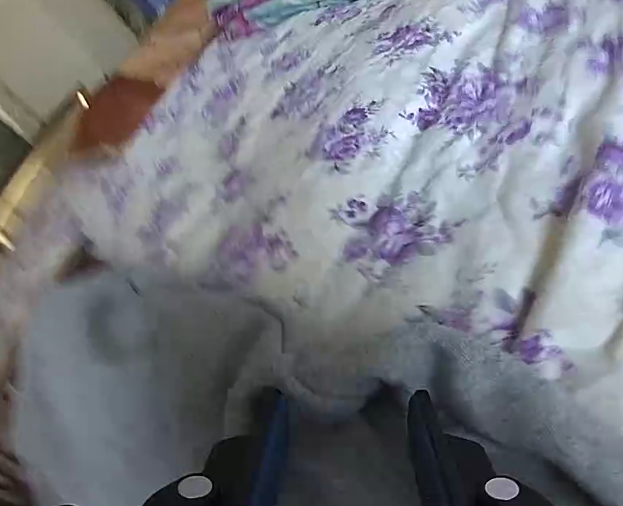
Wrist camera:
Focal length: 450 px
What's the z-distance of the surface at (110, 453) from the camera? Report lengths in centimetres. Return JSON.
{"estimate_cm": 15.2}

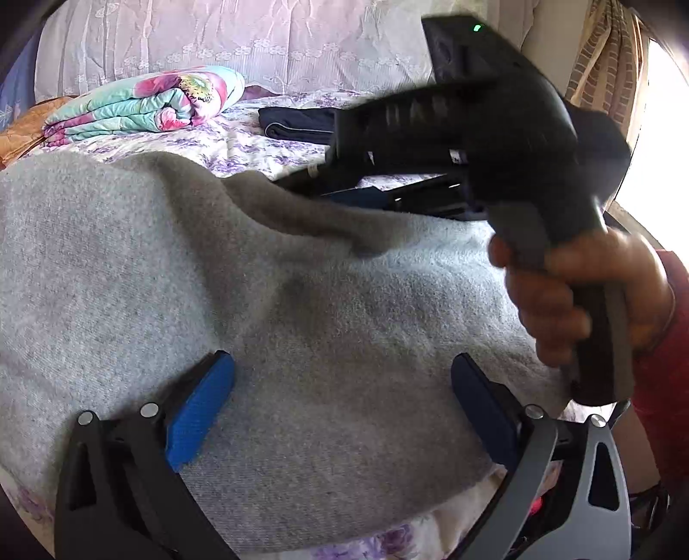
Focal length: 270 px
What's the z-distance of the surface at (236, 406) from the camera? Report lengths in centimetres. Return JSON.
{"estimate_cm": 9.3}

